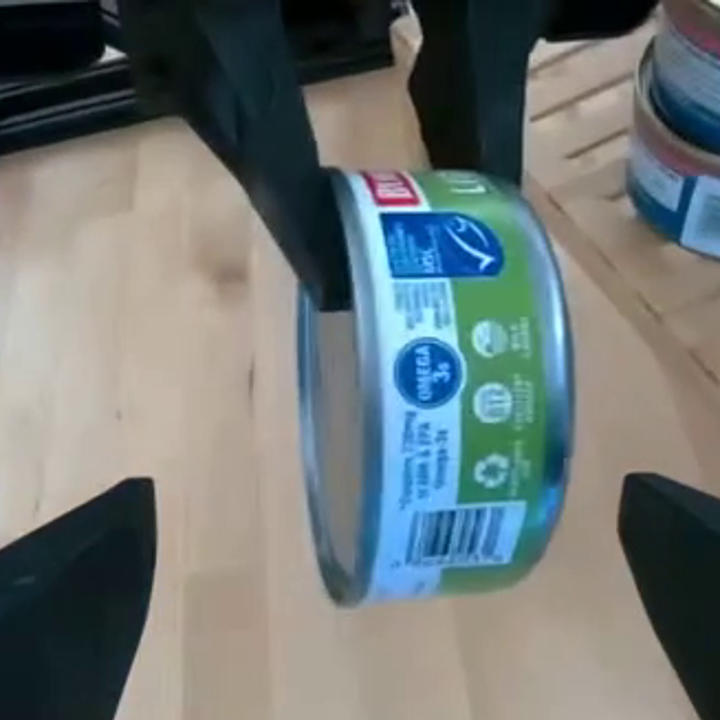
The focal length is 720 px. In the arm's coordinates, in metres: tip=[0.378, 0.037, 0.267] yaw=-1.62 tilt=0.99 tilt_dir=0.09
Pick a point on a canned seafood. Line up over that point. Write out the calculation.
Canned seafood: at (432, 366)
Going straight down, the gripper lands at: (392, 537)
Offset right in the picture: about 0.009 m
Offset up in the picture: about 0.019 m
Picture right, in the arm's axes = (cos(yaw), sin(yaw)) = (cos(-1.62), sin(-1.62)) = (-0.049, -0.999)
Picture up, in the arm's axes = (-sin(yaw), cos(yaw)) = (0.999, -0.049)
Move = offset right * picture right + offset up * picture up = 0.009 * (-0.049, -0.999) + 0.019 * (0.999, -0.049) = (0.019, -0.010) m
Target = tip + move = (0.378, 0.037) + (0.019, -0.010) = (0.397, 0.027) m
Distance to move = sqrt(0.019^2 + (-0.010)^2) = 0.021 m
Already lined up (within 0.02 m)? 0.021 >= 0.02, so no
